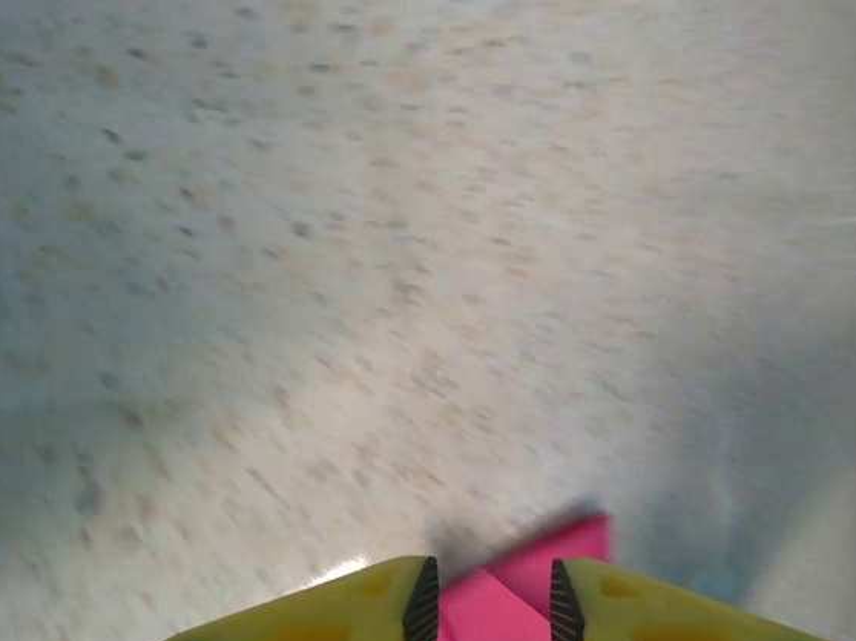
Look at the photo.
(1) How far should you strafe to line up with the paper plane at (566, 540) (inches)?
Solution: Right: 0.9 inches.
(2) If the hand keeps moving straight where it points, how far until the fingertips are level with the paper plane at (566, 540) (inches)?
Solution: 3.1 inches.
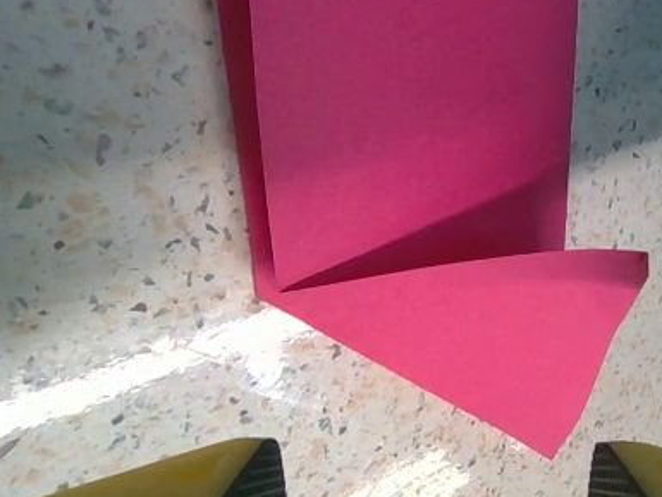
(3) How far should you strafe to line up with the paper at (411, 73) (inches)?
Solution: Left: 0.2 inches.
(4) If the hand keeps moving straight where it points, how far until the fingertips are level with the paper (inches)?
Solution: 3.0 inches.
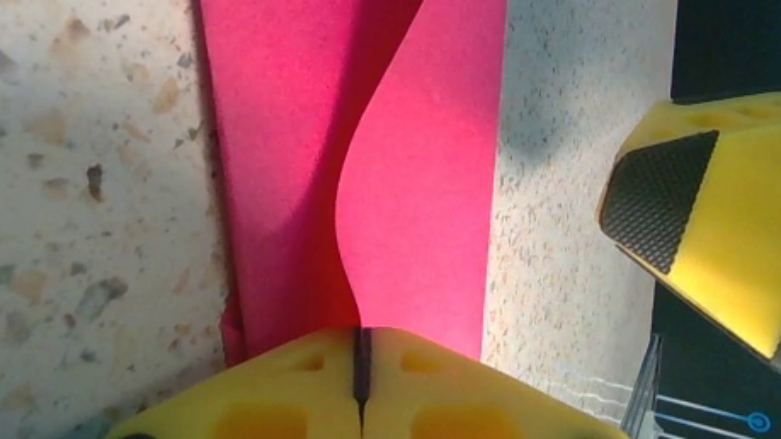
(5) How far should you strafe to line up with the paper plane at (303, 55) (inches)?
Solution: Left: 0.3 inches.
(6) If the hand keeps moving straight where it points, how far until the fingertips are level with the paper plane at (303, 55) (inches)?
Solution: 0.6 inches.
